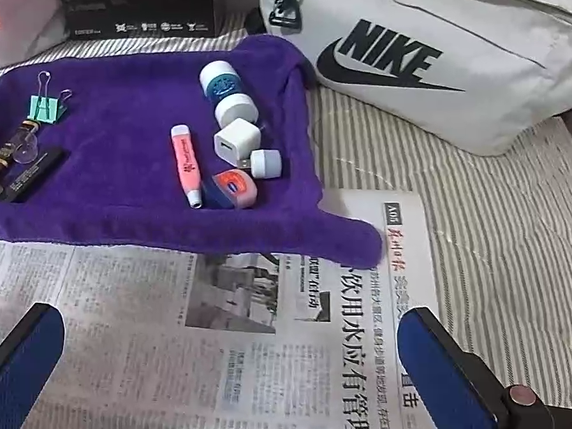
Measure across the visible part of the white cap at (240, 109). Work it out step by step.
Physical size ≈ 3.6 cm
Opposite edges: (215, 113), (255, 107)
Size in pixels = √((255 - 215)² + (113 - 107)²) = 40 px
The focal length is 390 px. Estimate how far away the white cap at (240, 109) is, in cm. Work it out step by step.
Distance = focal length · physical size / size in pixels = 390 · 3.6 / 40 = 35.1 cm
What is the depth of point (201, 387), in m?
0.222
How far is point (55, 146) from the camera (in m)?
0.344
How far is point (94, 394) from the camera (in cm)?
21.6
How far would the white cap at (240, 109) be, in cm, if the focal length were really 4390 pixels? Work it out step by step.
Distance = focal length · physical size / size in pixels = 4390 · 3.6 / 40 = 395.1 cm
